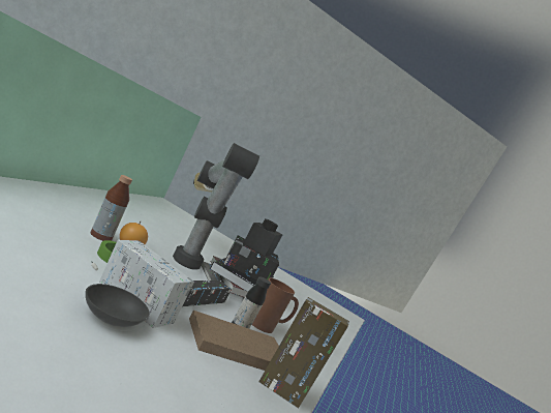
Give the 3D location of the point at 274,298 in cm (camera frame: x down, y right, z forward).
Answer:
(21.7, -0.4, 101.9)

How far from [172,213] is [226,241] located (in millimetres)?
245

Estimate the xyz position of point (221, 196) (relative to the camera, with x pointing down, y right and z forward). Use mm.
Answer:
(-26, -142, 1140)

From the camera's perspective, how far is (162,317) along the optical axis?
782mm

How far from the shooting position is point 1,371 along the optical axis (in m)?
0.481

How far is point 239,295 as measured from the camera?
1149 millimetres

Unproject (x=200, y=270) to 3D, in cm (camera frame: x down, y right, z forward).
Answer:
(18.3, -21.5, 122.0)

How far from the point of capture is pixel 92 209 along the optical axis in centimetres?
125.1

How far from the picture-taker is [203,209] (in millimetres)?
1170

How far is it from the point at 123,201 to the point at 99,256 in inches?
6.37

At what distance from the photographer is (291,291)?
3.506 ft

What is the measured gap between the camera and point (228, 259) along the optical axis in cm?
119.5

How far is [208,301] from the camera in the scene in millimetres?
1008

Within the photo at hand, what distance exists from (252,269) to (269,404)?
19.65 inches

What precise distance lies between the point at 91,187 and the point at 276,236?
0.705 meters

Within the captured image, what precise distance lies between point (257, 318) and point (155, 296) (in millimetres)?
325

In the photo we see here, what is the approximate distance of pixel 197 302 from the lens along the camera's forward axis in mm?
971
